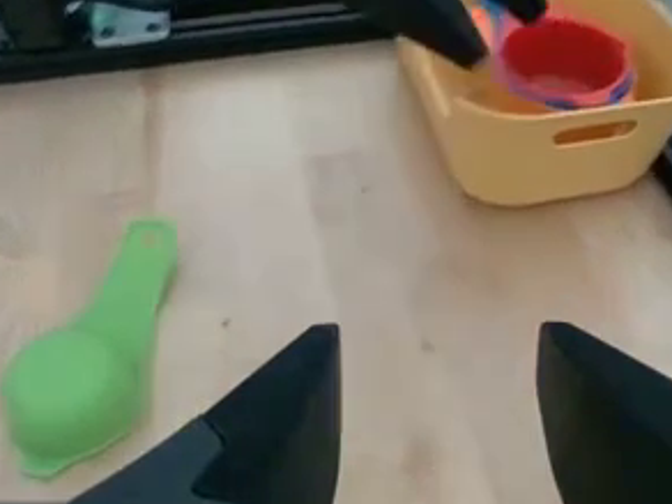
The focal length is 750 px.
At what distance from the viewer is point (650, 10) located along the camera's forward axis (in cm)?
41.6

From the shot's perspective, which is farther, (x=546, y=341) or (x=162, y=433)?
(x=162, y=433)

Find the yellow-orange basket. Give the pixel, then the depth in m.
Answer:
(560,118), 0.364 m

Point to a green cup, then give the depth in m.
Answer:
(86, 371), 0.326 m

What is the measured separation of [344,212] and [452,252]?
0.215 feet

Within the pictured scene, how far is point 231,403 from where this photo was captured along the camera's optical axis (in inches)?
3.10

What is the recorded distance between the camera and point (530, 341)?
366mm

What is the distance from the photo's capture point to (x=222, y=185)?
1.436 feet

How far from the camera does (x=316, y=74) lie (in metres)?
0.51

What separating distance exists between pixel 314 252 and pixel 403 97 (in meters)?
0.14

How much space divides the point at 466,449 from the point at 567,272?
0.12 m

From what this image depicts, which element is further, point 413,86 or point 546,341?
point 413,86

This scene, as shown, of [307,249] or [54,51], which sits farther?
[54,51]

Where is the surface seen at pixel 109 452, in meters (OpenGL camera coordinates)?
(-0.099, -0.087, -0.332)

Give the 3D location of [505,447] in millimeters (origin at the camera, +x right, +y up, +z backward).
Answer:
(75, -87, -331)

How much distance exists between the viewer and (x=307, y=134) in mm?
466

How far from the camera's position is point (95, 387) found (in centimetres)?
32.3

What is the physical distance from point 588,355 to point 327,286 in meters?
0.30

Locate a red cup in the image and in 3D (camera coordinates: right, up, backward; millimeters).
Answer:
[560,56], at (133, 116, -432)

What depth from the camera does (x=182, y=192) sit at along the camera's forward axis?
0.43m
